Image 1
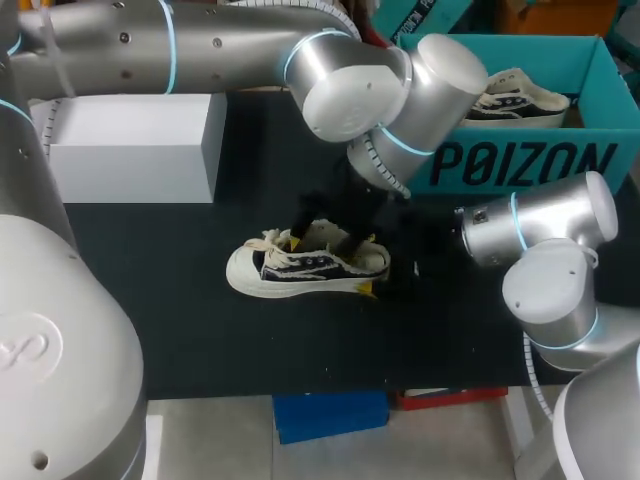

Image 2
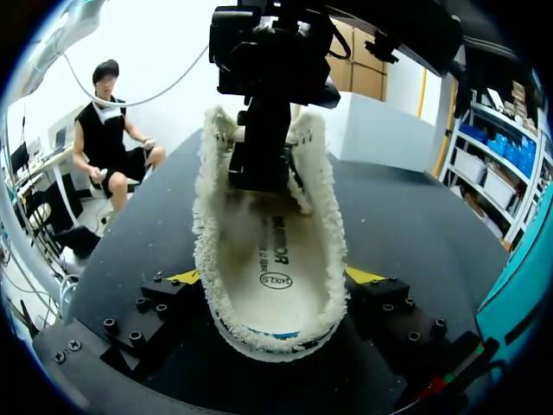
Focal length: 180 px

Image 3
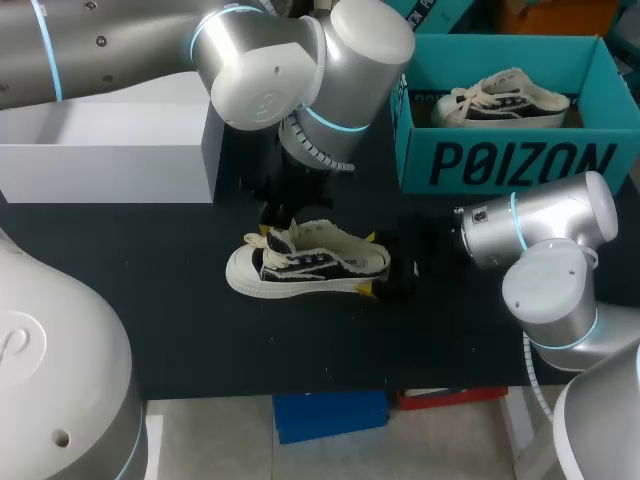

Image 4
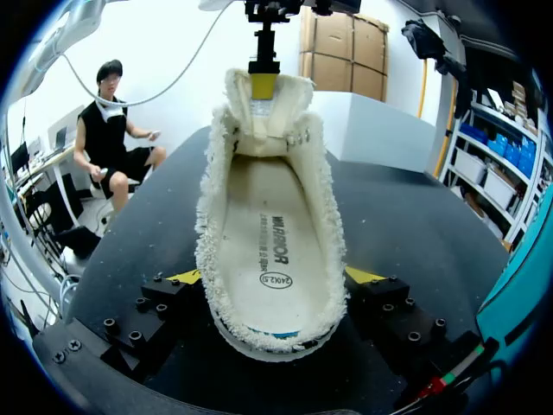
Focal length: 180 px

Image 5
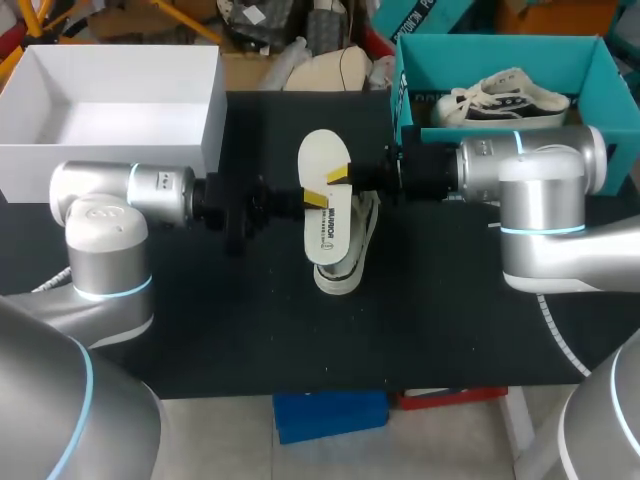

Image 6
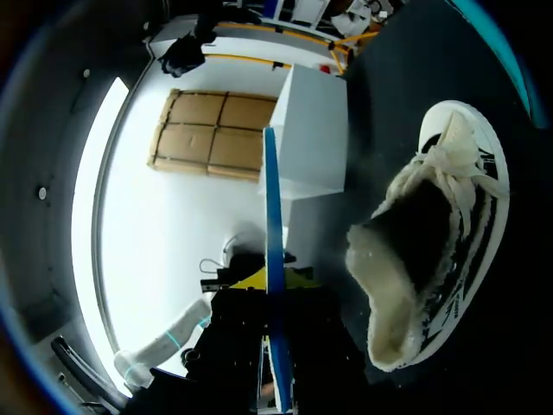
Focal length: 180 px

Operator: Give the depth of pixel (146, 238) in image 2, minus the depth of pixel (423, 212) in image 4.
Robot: -7.5 cm
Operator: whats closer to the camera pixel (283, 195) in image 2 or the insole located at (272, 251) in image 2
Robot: the insole located at (272, 251) in image 2
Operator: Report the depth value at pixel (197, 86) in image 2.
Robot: 116.3 cm
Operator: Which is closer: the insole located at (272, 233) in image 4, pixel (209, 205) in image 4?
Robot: pixel (209, 205) in image 4
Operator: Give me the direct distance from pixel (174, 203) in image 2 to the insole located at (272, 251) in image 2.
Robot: 14.5 cm
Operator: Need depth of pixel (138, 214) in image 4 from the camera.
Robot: 16.6 cm
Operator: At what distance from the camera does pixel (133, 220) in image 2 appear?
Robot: 15.7 cm
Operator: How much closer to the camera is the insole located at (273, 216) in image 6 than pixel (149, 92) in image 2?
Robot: 99.3 cm
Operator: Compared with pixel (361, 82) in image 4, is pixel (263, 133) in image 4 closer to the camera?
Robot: yes
